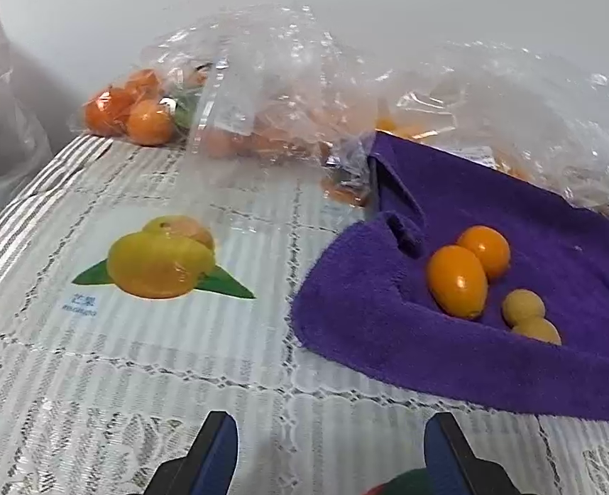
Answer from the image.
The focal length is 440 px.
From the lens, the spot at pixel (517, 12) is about 36.3cm away.
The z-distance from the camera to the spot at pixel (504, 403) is 17.6cm.
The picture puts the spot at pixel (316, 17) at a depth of 38.3cm.
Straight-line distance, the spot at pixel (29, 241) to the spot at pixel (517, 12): 45.9cm.
